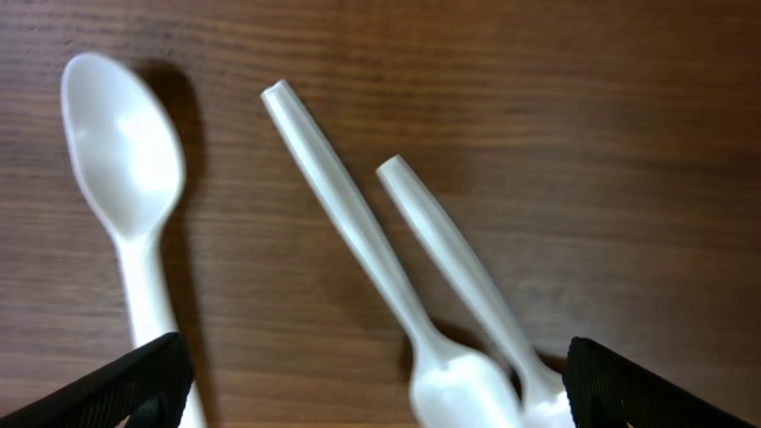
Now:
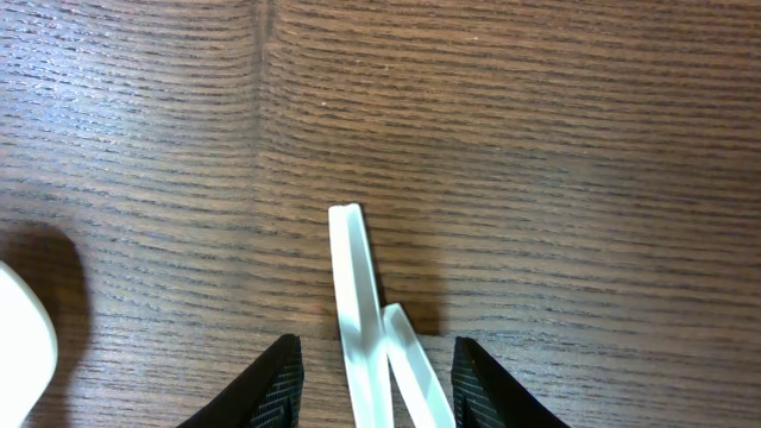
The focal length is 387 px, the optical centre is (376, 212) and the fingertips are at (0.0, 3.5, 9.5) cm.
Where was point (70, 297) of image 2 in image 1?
[188, 128]
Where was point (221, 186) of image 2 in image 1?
[314, 17]
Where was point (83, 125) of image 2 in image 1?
out of view
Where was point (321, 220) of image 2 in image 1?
[398, 47]
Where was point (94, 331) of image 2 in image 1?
[208, 159]
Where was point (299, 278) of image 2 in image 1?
[378, 102]
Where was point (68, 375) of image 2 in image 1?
[188, 201]
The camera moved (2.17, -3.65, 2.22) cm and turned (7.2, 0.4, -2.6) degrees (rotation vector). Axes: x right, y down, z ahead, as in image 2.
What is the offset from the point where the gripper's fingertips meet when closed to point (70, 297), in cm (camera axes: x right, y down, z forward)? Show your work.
In image 1: (188, 128)
Lens distortion: small
Corrected for the turn = (188, 128) rotated by (-7.2, -0.4, 2.6) degrees = (191, 169)
Disparity in y = 169 − 297 = -128 px
Pixels from centre = 169 − 212 = -43 px
Depth = (focal length × move down − pixels from centre × move ahead) ÷ disparity = (387 × (-3.65) − (-43) × 2.22) ÷ (-128) = (-1412.55 − (-95.46)) ÷ (-128) = -1317.09 ÷ (-128) = 10.3 cm
Right of the camera = (x − centre x) × depth ÷ focal length = (70 − 376) × 10.3 ÷ 387 = -8.1 cm
Down from the camera = (y − centre y) × depth ÷ focal length = (297 − 212) × 10.3 ÷ 387 = 2.3 cm
Offset = (right, down, depth) − fingertips = (-8.1, 2.3, 10.3) − (0.0, 3.5, 9.5) = (-8.1, -1.2, 0.8) cm
Between the fingers? no
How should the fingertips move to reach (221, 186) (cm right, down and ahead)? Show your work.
In image 1: (314, 17)
Lens distortion: small
Corrected for the turn = (314, 17) rotated by (-7.2, -0.4, 2.6) degrees = (322, 72)
Disparity in y = 72 − 186 = -114 px
Pixels from centre = 72 − 212 = -140 px
Depth = (focal length × move down − pixels from centre × move ahead) ÷ disparity = (387 × (-3.65) − (-140) × 2.22) ÷ (-114) = (-1412.55 − (-310.8)) ÷ (-114) = -1101.75 ÷ (-114) = 9.7 cm
Right of the camera = (x − centre x) × depth ÷ focal length = (221 − 376) × 9.7 ÷ 387 = -3.9 cm
Down from the camera = (y − centre y) × depth ÷ focal length = (186 − 212) × 9.7 ÷ 387 = -0.7 cm
Offset = (right, down, depth) − fingertips = (-3.9, -0.7, 9.7) − (0.0, 3.5, 9.5) = (-3.9, -4.2, 0.2) cm
Between the fingers? no
